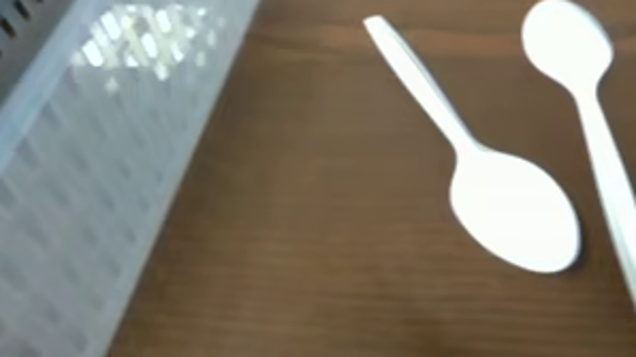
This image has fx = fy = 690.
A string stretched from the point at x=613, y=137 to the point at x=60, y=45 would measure one hundred ninety-two millimetres.
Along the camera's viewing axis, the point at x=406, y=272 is two hundred forty millimetres out.
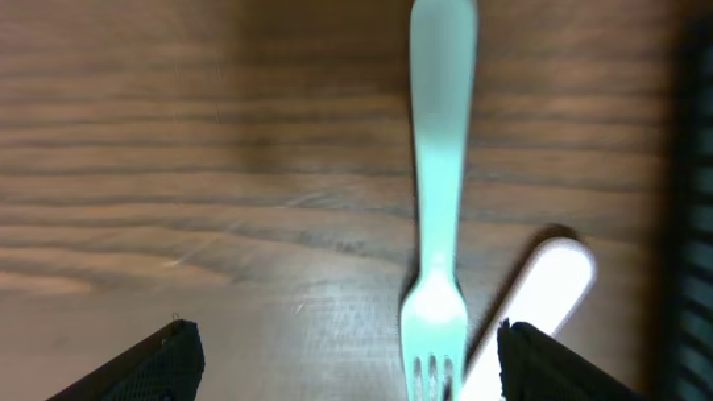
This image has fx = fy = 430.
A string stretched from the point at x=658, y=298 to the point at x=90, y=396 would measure one hundred eighty-eight millimetres.
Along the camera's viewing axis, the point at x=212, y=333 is one hundred seventy-eight millimetres out.
